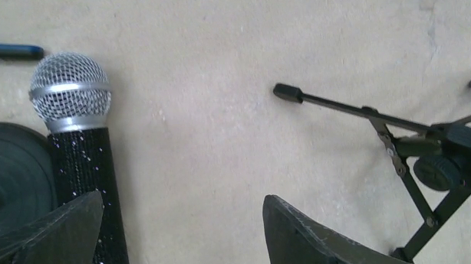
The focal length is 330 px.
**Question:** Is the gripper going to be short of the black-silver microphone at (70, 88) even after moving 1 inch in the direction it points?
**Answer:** Yes

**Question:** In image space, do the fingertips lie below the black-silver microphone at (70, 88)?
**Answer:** Yes

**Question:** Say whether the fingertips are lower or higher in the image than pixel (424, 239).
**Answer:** Higher

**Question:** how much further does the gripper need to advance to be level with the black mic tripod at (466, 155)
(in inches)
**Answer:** Around 1.1 inches

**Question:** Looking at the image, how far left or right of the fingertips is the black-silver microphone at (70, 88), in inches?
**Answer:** Left by 2.7 inches

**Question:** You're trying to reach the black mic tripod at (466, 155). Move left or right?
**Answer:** Right

